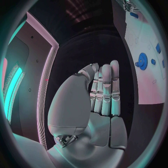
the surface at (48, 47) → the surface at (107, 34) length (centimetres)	179.3
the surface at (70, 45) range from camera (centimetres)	102.3
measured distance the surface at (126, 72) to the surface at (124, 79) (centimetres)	6.2
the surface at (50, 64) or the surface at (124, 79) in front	surface at (124, 79)
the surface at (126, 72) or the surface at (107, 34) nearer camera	surface at (126, 72)
